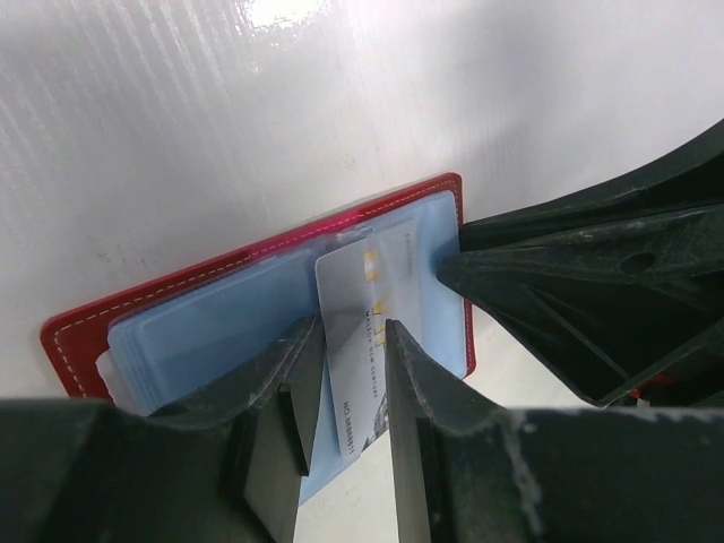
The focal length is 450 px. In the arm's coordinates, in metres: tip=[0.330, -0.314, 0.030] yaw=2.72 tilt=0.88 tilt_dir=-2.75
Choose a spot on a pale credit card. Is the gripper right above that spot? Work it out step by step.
Pale credit card: at (368, 279)
Spot straight below the gripper: (307, 308)
Gap right in the image ~ 0.024 m
Gap up in the image ~ 0.008 m
Image right, in the arm's axes = (cos(yaw), sin(yaw)) = (cos(2.72), sin(2.72)) = (-0.912, 0.409)
Image up, in the arm's axes = (-sin(yaw), cos(yaw)) = (-0.409, -0.912)
Move = gap right * image right + gap up * image up = 0.024 * (-0.912, 0.409) + 0.008 * (-0.409, -0.912) = (-0.025, 0.003) m
Target = tip + move = (0.330, -0.314) + (-0.025, 0.003) = (0.305, -0.311) m
Distance to move = sqrt((-0.025)**2 + 0.003**2) = 0.025 m
Lined up (within 0.02 m)? 0.025 >= 0.02, so no
